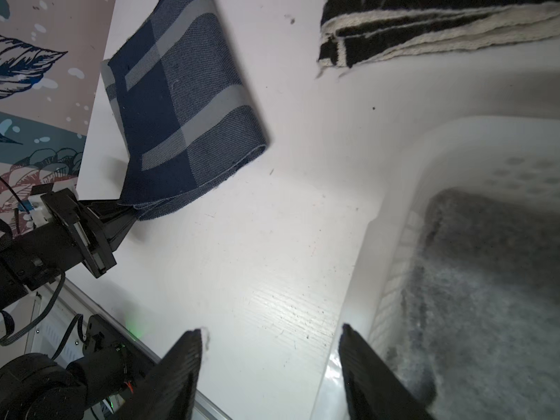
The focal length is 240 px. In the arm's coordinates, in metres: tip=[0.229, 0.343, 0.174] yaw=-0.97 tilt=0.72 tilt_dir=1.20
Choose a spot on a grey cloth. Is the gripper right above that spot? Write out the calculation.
Grey cloth: pixel (502, 343)
Going straight down, the gripper lands at: (339, 279)
Error right in the image ≈ 0.108 m
Error up in the image ≈ -0.022 m
Image right, in the arm's axes = (cos(yaw), sin(yaw)) = (cos(-0.97), sin(-0.97)) = (0.565, -0.825)
Image up, in the arm's axes = (-sin(yaw), cos(yaw)) = (0.825, 0.565)
Move = error right * image right + error up * image up = 0.108 * (0.565, -0.825) + (-0.022) * (0.825, 0.565) = (0.043, -0.102) m
Goal = tip + move = (0.229, 0.343) + (0.043, -0.102) = (0.272, 0.241) m
Distance to move = sqrt(0.043^2 + (-0.102)^2) = 0.111 m
Lined up (within 0.02 m)? 0.111 >= 0.02, so no
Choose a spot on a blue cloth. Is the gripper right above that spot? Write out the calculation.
Blue cloth: pixel (191, 132)
Going straight down, the gripper lands at: (339, 279)
Error right in the image ≈ -0.186 m
Error up in the image ≈ 0.170 m
Image right, in the arm's axes = (cos(yaw), sin(yaw)) = (cos(-0.97), sin(-0.97)) = (0.565, -0.825)
Image up, in the arm's axes = (-sin(yaw), cos(yaw)) = (0.825, 0.565)
Move = error right * image right + error up * image up = -0.186 * (0.565, -0.825) + 0.170 * (0.825, 0.565) = (0.035, 0.249) m
Goal = tip + move = (0.229, 0.343) + (0.035, 0.249) = (0.264, 0.592) m
Distance to move = sqrt(0.035^2 + 0.249^2) = 0.251 m
Lined up (within 0.02 m)? 0.251 >= 0.02, so no
